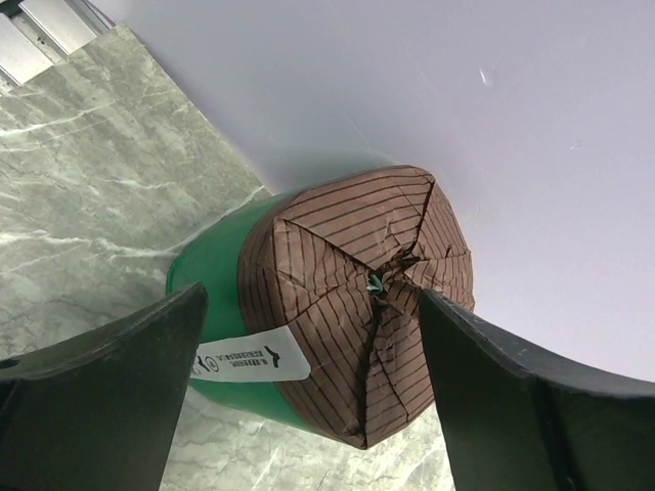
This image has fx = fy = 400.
Which of the spot at [449, 304] or the spot at [52, 472] is the shorter distance from the camera? The spot at [52, 472].
Which of the spot at [233, 286] or the spot at [22, 25] is the shorter distance from the camera? The spot at [233, 286].
Which of the spot at [538, 261] or the spot at [60, 410] is the shorter distance from the camera? The spot at [60, 410].
How far does the spot at [326, 62] lie from the point of view of this shot? (Unit: m) 0.174 m.
